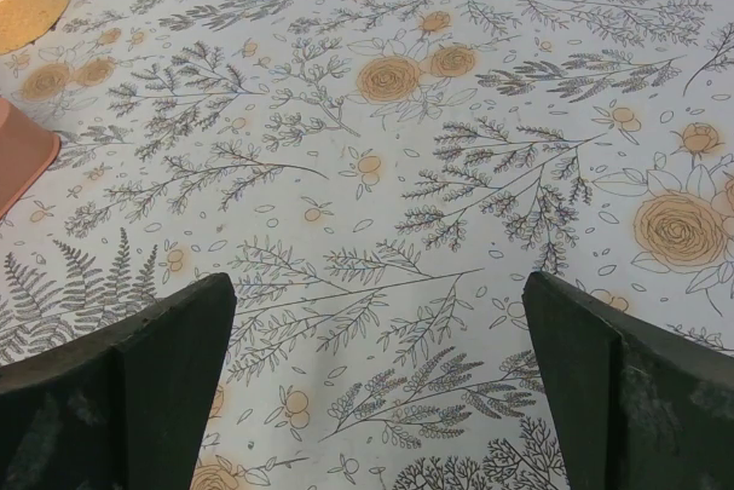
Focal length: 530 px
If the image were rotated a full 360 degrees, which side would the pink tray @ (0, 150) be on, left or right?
left

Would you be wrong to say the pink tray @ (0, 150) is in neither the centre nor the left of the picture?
yes

